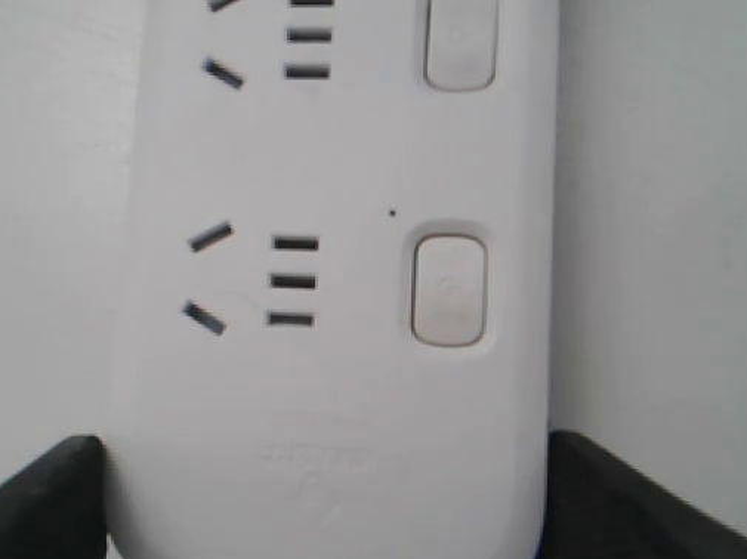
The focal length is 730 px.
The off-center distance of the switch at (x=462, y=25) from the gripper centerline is 2.2 centimeters right.
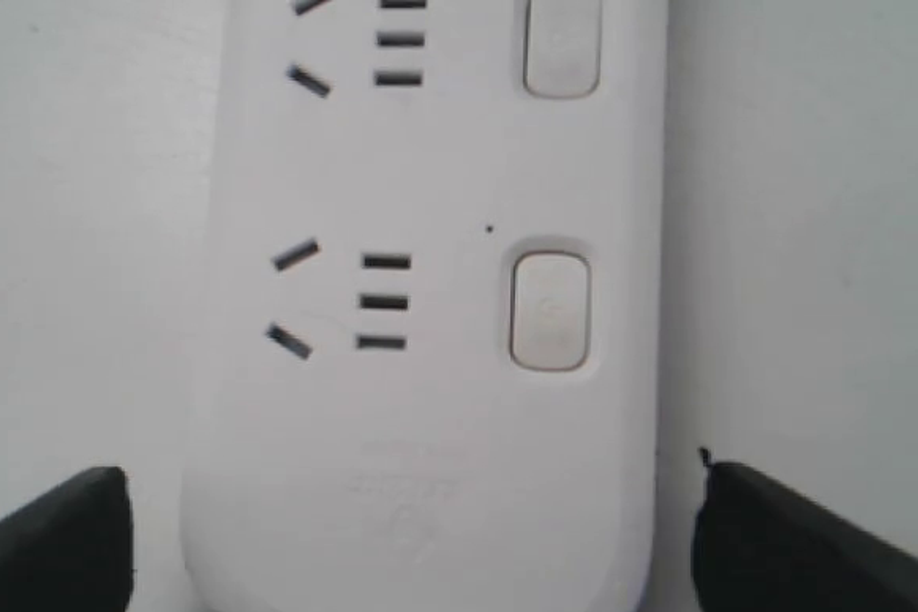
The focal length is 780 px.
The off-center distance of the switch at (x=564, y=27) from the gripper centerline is 2.2 centimeters right.
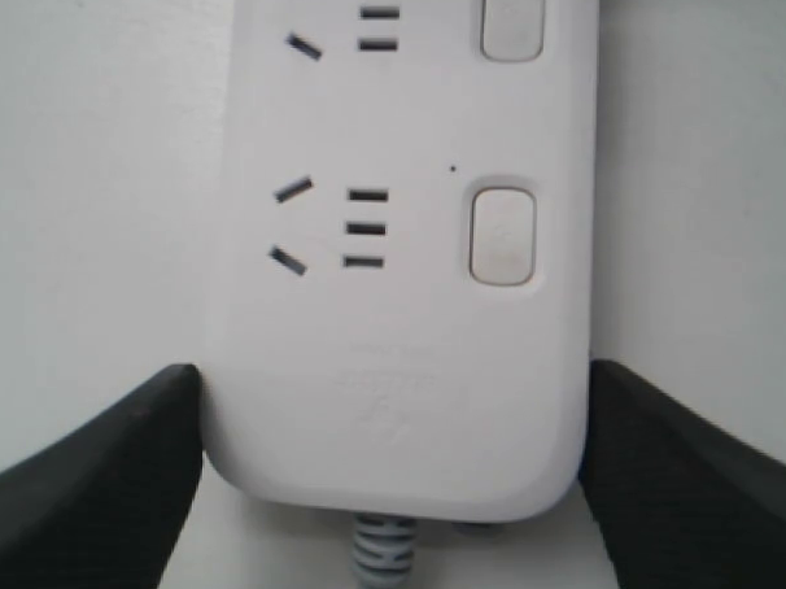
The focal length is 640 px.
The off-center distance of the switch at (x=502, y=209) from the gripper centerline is 1.9 centimeters right.
